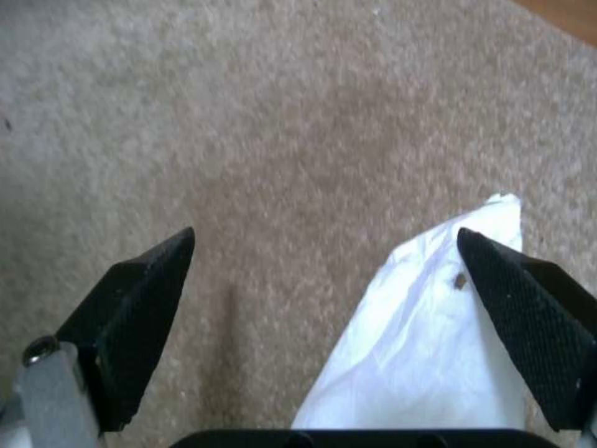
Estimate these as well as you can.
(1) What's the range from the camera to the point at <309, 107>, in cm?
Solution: About 20.9 centimetres.
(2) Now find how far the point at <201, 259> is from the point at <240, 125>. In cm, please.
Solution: About 7.7 centimetres.
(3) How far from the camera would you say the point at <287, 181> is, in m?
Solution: About 0.181 metres.
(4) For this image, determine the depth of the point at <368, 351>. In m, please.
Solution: About 0.122 metres.
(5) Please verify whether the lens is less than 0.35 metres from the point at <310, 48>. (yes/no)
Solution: Yes.
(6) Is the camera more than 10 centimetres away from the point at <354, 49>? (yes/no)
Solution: Yes.
